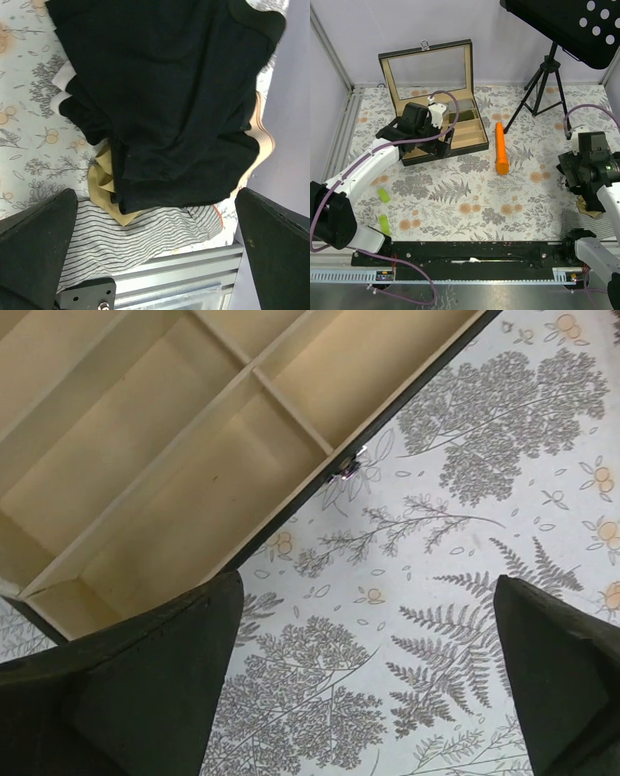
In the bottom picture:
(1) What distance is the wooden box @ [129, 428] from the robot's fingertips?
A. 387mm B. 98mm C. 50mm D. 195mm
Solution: D. 195mm
